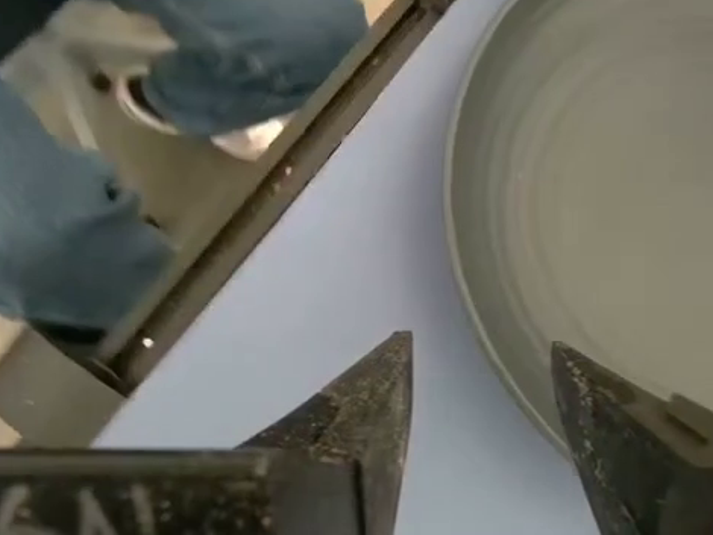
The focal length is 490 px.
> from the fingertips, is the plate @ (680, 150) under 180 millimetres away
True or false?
True
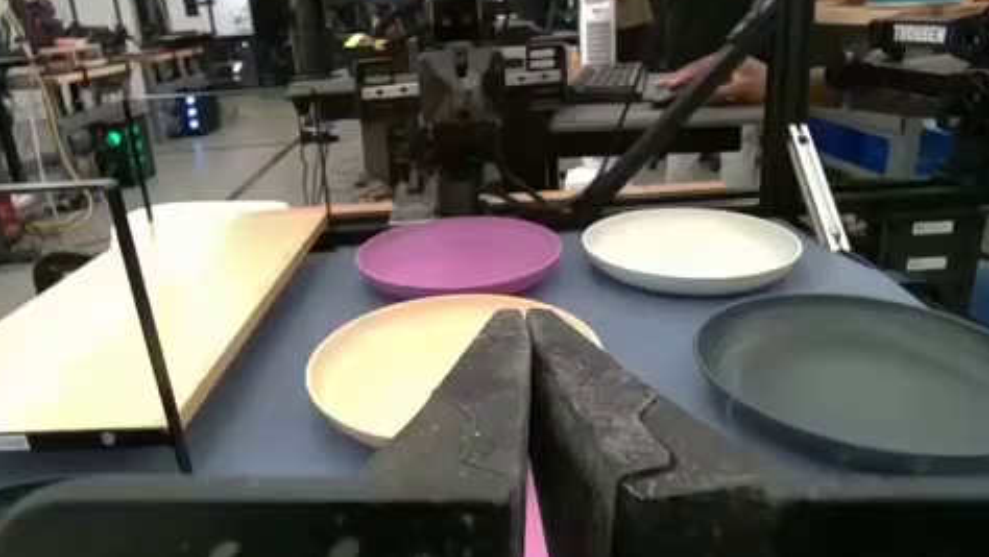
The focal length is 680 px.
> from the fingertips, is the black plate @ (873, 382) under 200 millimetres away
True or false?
False
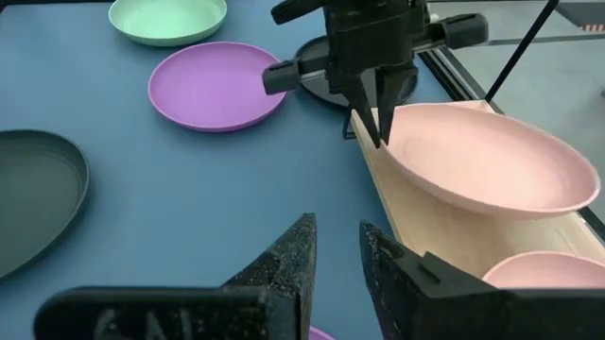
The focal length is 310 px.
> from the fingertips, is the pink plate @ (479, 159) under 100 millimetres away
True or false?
False
